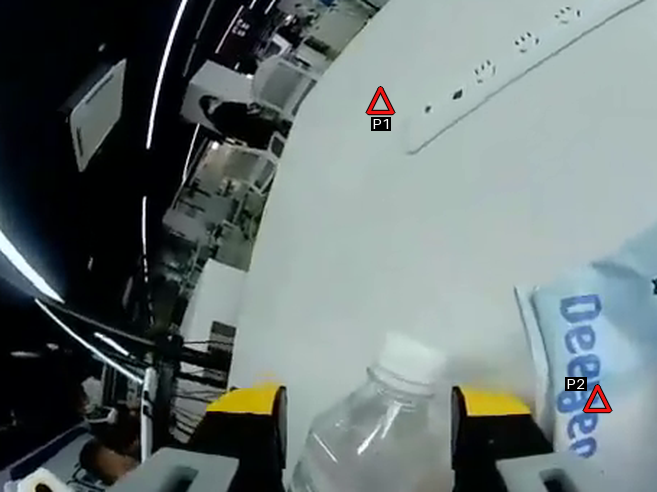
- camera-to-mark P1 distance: 33.6 centimetres.
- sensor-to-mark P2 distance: 5.9 centimetres.
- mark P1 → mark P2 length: 35.8 centimetres.
